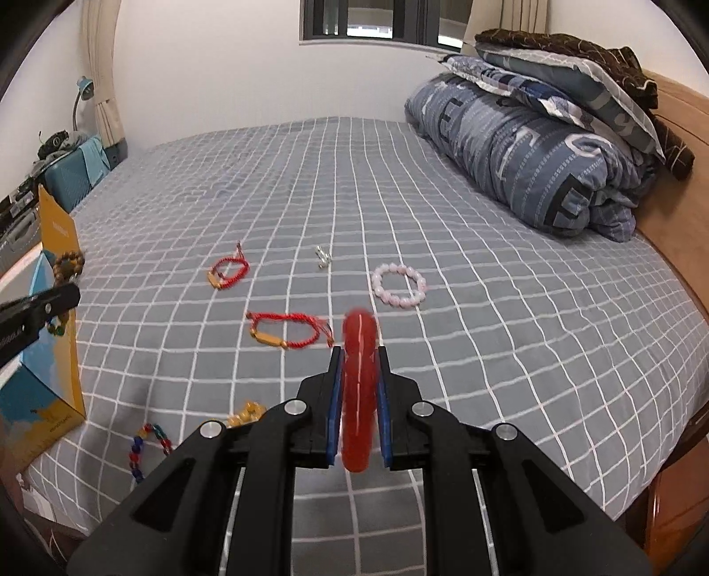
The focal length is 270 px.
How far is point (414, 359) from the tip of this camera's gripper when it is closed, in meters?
0.144

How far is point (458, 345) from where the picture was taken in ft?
0.885

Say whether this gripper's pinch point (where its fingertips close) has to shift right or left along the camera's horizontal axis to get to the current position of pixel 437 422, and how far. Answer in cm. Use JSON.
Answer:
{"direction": "right", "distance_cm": 1.9}

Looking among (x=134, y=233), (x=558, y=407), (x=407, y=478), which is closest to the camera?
(x=407, y=478)

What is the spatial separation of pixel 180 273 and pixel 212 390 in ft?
0.705

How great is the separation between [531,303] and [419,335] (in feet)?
0.545

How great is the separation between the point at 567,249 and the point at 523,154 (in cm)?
20.6

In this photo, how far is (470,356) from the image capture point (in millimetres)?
259

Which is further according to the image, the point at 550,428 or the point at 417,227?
the point at 417,227

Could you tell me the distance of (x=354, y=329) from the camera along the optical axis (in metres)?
0.115

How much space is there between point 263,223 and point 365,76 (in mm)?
893

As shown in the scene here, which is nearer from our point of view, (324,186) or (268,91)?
(324,186)

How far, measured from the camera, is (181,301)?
296mm

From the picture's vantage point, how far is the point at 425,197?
0.574m

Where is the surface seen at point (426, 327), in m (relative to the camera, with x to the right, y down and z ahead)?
(0.071, 0.042, 0.290)

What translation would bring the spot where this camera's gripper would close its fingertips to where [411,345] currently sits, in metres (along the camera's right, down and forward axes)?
(0.049, 0.021, 0.142)

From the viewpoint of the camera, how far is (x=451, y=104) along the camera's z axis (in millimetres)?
654

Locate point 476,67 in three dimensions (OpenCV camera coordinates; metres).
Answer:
(0.329, -0.636, 0.536)

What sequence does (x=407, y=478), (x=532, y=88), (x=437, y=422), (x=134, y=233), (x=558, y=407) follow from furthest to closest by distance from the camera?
(x=134, y=233)
(x=532, y=88)
(x=558, y=407)
(x=407, y=478)
(x=437, y=422)

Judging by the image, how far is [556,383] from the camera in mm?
221

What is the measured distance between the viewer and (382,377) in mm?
91

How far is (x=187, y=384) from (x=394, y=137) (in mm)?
985

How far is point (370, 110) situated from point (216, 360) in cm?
114.3

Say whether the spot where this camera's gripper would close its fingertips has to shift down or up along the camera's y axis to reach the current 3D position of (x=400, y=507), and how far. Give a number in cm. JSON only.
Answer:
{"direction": "down", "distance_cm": 12.6}

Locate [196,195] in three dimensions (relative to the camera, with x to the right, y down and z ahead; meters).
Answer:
(-0.427, -0.242, 0.583)

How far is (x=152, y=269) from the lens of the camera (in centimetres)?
34.8

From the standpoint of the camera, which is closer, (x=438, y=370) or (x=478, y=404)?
(x=478, y=404)
